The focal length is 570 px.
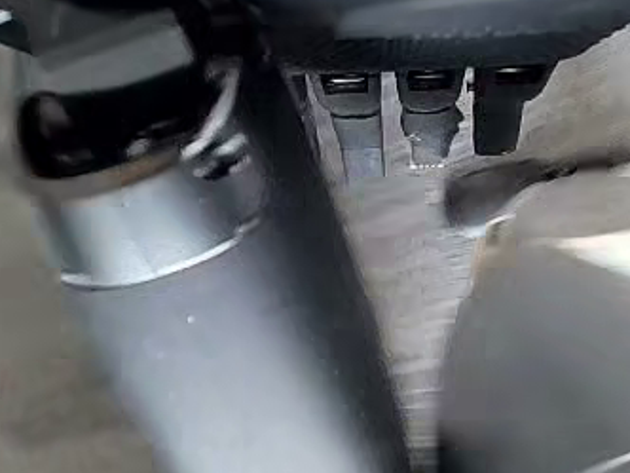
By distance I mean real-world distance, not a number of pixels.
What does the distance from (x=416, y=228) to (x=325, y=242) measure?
0.527m

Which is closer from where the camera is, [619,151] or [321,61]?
[321,61]

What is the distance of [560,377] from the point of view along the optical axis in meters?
0.094

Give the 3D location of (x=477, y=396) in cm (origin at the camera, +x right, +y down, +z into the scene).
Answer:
(2.9, 2.9, 10.1)

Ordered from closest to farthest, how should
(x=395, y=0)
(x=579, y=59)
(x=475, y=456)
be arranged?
(x=395, y=0) < (x=475, y=456) < (x=579, y=59)

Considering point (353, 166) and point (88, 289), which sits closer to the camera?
point (88, 289)

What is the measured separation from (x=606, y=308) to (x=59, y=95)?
92mm

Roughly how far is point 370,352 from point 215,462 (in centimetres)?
2.5

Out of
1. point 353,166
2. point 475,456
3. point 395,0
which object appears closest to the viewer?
point 395,0

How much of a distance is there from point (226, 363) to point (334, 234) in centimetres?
2.0

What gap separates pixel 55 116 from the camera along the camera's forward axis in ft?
0.192

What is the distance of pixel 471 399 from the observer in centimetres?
10.2

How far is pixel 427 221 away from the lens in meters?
0.582

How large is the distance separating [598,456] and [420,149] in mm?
107

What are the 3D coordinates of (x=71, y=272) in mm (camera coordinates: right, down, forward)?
(-26, 4, 64)

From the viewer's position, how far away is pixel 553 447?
0.086m

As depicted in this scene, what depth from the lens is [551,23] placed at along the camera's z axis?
0.196 feet

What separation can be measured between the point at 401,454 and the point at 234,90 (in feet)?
0.199

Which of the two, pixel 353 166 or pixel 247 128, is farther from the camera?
pixel 353 166

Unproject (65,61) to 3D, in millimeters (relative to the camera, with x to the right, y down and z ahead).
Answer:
(-24, -17, 57)

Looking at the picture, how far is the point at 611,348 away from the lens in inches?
3.68

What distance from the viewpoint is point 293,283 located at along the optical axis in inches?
2.65

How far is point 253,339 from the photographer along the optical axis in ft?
0.221
